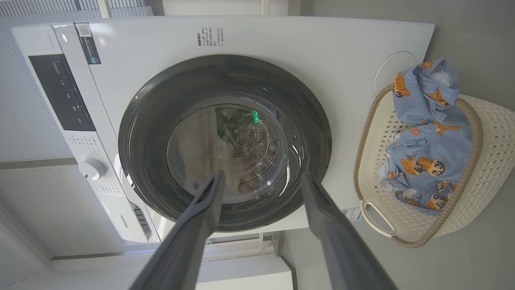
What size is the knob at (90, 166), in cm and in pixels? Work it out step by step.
Real size: about 5.1 cm
Edges: (85, 159), (99, 178)
Size in pixels = sqrt((99 - 85)^2 + (178 - 159)^2) = 24 px
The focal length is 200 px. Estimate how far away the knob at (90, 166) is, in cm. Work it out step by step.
Distance = focal length * real size / size in pixels = 200 * 5.1 / 24 = 42.5 cm
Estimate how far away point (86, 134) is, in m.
0.401
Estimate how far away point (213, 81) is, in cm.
35.0
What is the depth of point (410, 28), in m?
0.382
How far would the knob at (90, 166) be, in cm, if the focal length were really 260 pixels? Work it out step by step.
Distance = focal length * real size / size in pixels = 260 * 5.1 / 24 = 55.2 cm
